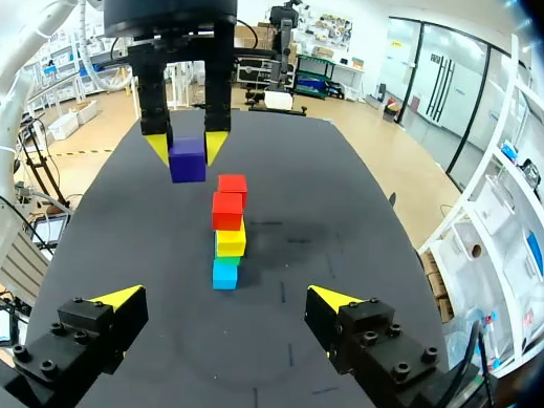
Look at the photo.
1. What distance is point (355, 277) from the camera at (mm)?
325
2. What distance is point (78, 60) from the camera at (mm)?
2264
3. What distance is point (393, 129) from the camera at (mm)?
3451
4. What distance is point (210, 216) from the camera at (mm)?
360
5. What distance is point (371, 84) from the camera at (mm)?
4341
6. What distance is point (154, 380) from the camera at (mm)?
166
